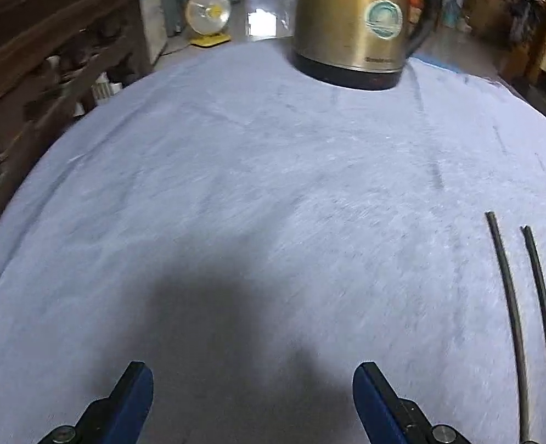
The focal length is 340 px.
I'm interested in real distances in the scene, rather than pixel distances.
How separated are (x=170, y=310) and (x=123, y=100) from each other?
0.308 metres

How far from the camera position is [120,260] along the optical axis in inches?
8.62

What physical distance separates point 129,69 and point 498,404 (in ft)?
2.483

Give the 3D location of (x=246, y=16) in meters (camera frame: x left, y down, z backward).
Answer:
(0.203, -1.938, -2.722)

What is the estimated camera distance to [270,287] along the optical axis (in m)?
0.209

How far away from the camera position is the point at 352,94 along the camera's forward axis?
1.276ft

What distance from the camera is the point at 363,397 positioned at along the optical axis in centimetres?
9.6

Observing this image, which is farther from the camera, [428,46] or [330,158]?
[428,46]

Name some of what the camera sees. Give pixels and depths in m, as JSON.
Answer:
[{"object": "chopsticks", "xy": [518, 331], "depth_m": 0.189}, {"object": "grey-clothed table", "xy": [251, 209], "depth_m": 0.251}, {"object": "brass kettle", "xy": [353, 7], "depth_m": 0.338}]

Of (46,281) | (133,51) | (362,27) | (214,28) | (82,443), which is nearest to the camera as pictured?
(82,443)

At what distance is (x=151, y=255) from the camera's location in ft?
0.729

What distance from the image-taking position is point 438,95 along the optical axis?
0.417m

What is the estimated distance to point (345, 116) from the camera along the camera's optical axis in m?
0.349

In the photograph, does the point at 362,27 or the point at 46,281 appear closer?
the point at 46,281

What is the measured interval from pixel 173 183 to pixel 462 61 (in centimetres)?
320.1

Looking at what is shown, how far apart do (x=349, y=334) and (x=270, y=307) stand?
0.051 meters

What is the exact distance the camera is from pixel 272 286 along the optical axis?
0.209 m

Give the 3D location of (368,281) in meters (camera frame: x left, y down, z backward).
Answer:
(-0.063, 0.038, -0.214)
